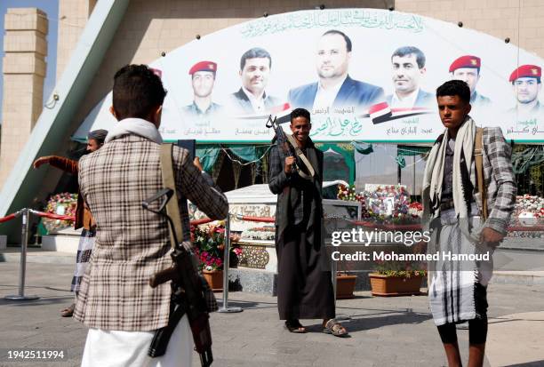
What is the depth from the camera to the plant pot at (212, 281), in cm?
901.6
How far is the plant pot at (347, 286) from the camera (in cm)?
897.7
